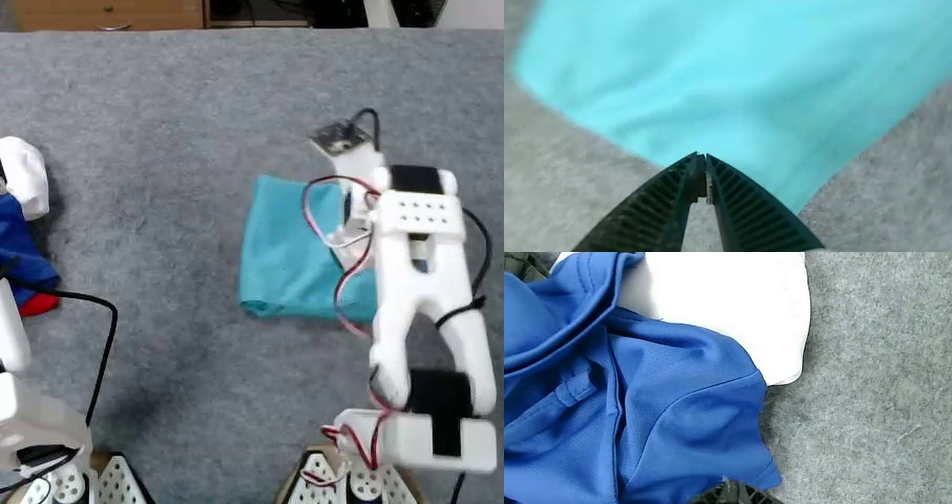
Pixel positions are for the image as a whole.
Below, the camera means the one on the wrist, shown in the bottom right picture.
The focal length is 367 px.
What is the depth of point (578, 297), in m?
0.181
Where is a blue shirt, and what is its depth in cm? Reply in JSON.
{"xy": [625, 426], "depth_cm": 18.5}
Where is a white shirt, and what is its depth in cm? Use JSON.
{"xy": [730, 297], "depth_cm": 20.9}
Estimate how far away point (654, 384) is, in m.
0.183
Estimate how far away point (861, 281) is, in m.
0.255
